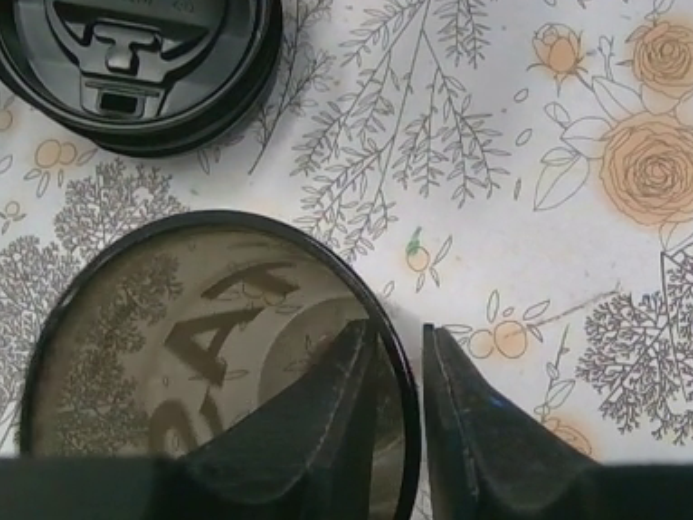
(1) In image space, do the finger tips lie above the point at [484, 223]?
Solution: No
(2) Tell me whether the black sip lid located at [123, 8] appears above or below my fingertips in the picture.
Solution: Above
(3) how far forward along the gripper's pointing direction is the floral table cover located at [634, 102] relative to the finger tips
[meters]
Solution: About 0.121 meters
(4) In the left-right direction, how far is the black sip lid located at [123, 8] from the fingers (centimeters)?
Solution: 9.2 centimeters to the left
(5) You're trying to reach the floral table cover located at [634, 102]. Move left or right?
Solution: Right
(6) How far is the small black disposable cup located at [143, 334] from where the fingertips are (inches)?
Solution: About 2.1 inches
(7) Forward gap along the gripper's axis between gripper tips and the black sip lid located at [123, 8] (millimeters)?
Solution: About 128 millimeters
